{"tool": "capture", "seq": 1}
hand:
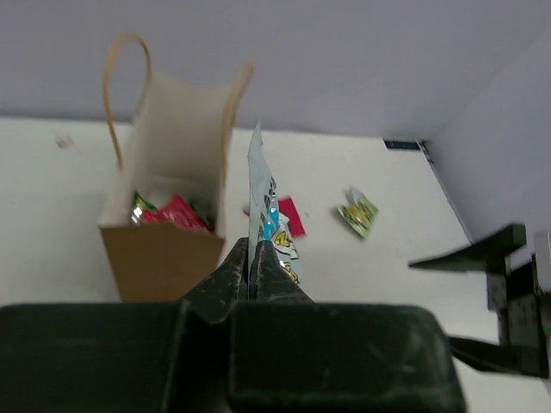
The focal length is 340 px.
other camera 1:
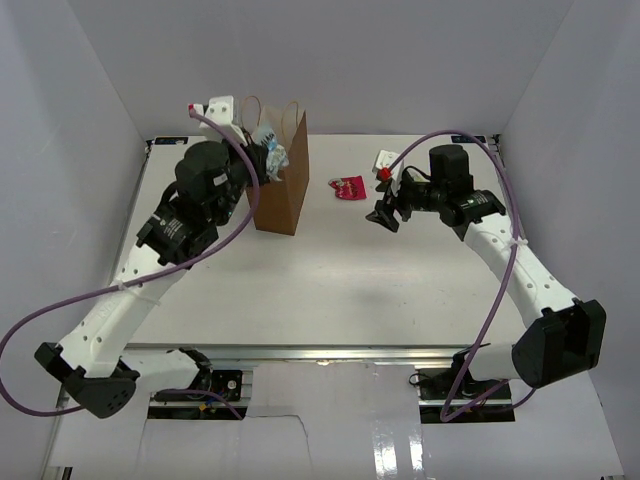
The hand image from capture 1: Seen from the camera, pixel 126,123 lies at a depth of 675 mm.
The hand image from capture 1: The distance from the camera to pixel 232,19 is 532 mm.
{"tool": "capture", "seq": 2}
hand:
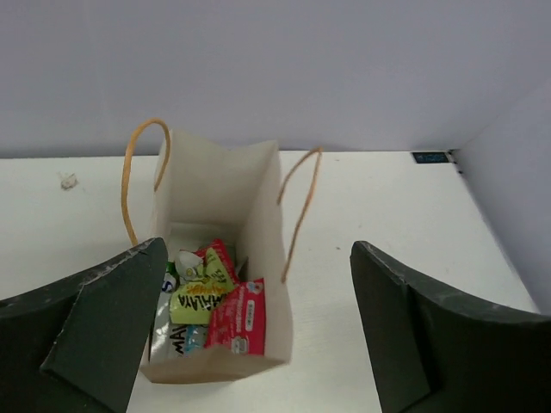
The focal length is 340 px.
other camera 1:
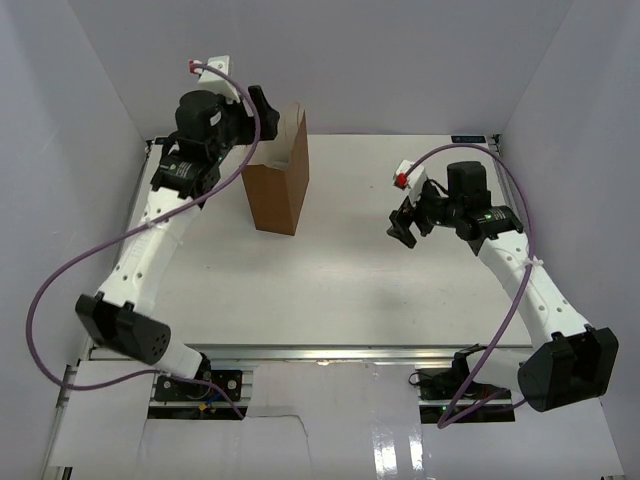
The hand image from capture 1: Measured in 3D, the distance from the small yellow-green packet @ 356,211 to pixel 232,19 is 421 mm.
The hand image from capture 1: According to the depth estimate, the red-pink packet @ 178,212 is 516 mm from the camera.
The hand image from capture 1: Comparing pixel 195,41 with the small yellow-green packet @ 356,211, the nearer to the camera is pixel 195,41.
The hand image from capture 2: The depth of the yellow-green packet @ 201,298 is 413 mm.
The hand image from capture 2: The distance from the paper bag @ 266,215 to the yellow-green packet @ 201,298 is 141 mm.
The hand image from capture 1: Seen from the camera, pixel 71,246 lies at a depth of 518 mm.
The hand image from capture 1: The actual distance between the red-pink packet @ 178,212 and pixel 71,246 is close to 174 mm.
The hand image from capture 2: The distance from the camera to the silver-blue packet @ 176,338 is 401 mm.
